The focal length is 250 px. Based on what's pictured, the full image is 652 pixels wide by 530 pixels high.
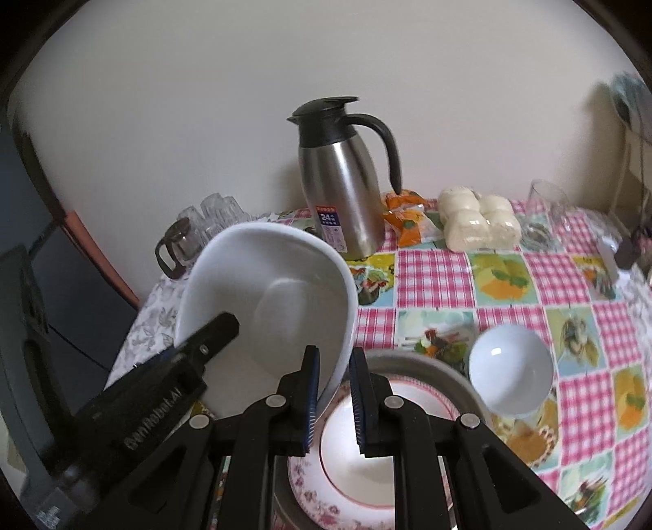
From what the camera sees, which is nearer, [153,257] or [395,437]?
[395,437]

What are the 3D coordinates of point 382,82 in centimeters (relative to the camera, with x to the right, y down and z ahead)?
(10.3, -40.2, 36.0)

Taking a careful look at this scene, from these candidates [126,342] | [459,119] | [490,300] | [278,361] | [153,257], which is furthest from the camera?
[153,257]

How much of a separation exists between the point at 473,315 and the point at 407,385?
0.717ft

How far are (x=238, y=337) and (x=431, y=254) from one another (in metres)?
0.35

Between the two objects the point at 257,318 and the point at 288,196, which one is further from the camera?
the point at 288,196

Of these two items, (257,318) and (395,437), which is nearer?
(395,437)

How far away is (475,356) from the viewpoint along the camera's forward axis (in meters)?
0.24

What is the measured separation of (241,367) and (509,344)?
0.30 meters

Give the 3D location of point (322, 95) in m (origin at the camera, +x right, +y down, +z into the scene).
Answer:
(-0.016, -0.394, 0.402)

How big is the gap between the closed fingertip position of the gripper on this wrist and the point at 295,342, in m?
0.04

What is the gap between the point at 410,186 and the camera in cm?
52.2

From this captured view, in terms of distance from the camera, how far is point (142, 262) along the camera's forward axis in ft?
3.16

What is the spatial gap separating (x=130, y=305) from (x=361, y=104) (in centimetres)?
156.7

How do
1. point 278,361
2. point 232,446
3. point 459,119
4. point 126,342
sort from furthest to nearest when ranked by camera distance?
1. point 126,342
2. point 459,119
3. point 278,361
4. point 232,446

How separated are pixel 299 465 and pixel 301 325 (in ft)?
0.53

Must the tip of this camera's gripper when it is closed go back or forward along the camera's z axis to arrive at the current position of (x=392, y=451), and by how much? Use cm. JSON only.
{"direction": "back", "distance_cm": 6.3}

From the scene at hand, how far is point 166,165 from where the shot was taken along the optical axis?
568 millimetres

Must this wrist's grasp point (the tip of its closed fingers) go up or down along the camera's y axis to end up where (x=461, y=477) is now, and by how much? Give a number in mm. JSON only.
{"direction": "down", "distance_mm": 18}

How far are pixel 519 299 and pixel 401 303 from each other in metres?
0.20

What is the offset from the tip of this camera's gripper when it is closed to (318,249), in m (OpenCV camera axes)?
(-0.007, -0.055, -0.004)

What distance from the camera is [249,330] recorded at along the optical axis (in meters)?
0.17

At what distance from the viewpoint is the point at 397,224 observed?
43.6 cm

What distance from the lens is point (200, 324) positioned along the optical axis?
14.2cm

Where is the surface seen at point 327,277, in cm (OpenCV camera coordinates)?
(-0.2, -0.6, 14.6)

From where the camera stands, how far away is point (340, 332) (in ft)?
0.50

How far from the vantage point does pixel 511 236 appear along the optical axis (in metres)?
0.34
